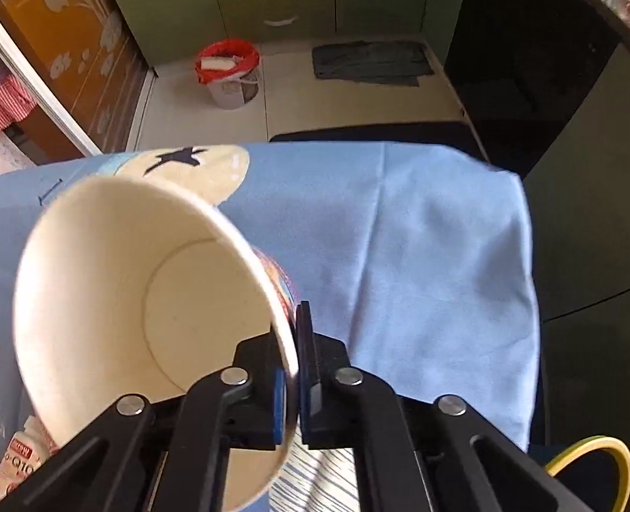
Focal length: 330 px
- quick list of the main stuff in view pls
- paper cup, gripper, blue cloth, small bin, dark floor mats, cabinets
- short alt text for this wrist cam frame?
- Gripper holding a paper cup over blue cloth
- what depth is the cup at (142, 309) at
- 14.5 cm
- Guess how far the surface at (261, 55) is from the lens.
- 128.0 cm
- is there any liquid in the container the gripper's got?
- No, it looks empty inside.
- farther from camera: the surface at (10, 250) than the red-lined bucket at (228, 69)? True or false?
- false
